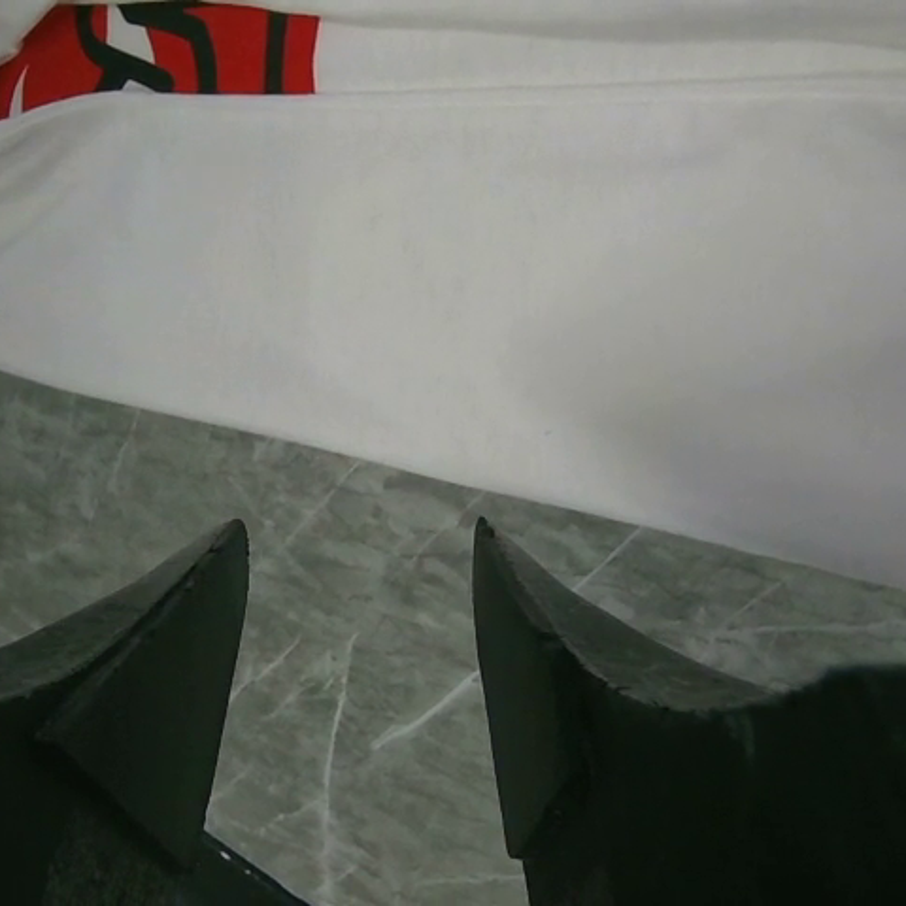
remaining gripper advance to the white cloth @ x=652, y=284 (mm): 73
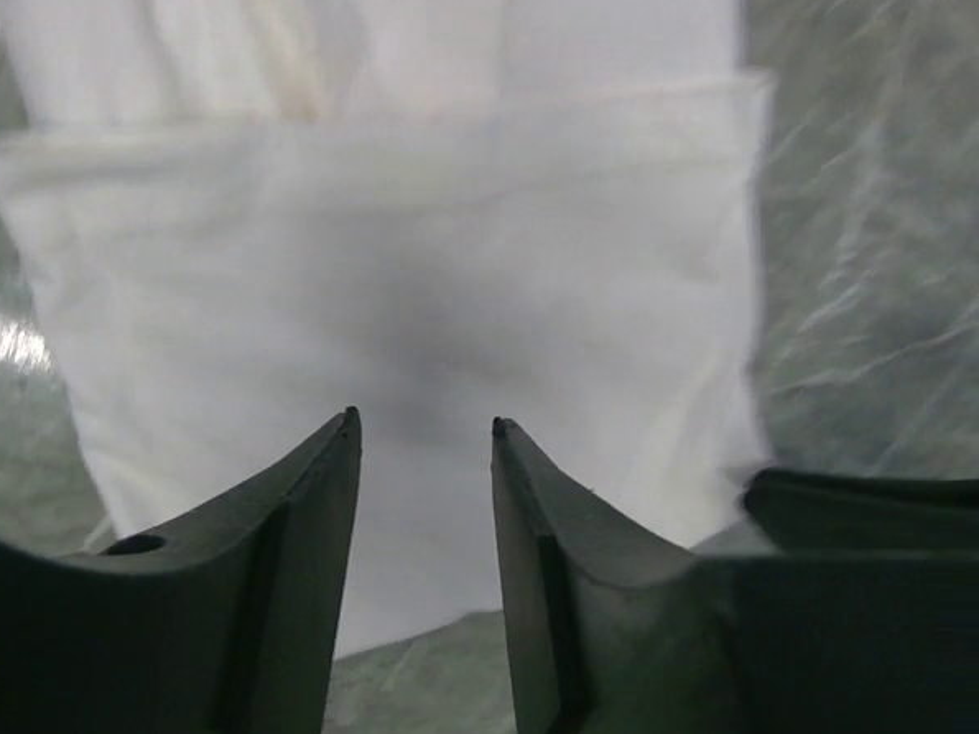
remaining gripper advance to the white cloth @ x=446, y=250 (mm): 87
